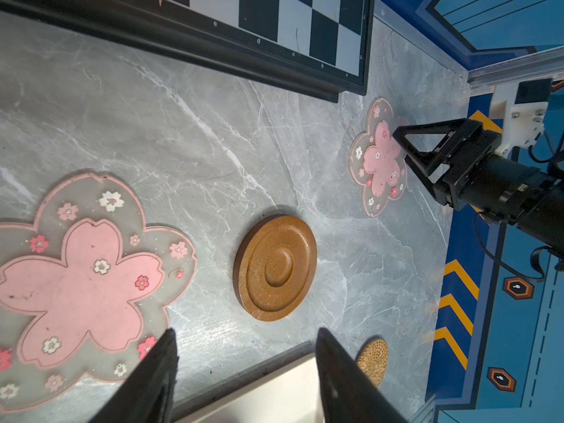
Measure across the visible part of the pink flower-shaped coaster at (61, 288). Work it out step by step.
Real size ~ 12.8 cm
Edge pixels: (33, 223), (112, 381)
Apparent size = sqrt((112 - 33)**2 + (381 - 223)**2) = 177 px
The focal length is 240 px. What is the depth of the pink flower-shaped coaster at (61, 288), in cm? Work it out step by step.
Distance = focal length * real size / apparent size = 240 * 12.8 / 177 = 17.4 cm
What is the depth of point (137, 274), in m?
0.188
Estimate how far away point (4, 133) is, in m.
0.140
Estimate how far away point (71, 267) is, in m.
0.165
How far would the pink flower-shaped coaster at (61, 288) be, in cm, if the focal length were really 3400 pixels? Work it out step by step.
Distance = focal length * real size / apparent size = 3400 * 12.8 / 177 = 245.9 cm
